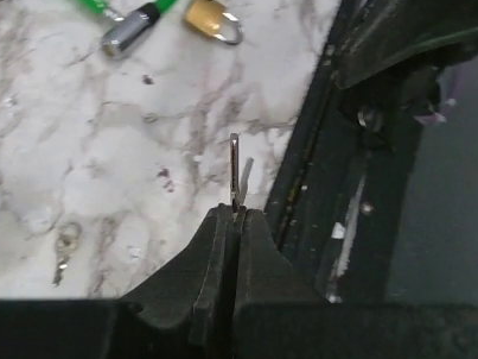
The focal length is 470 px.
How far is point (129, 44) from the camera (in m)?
0.367
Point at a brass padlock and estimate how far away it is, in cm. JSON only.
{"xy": [209, 16], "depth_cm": 41.9}
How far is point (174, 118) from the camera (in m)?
0.390
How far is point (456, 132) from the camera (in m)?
0.574
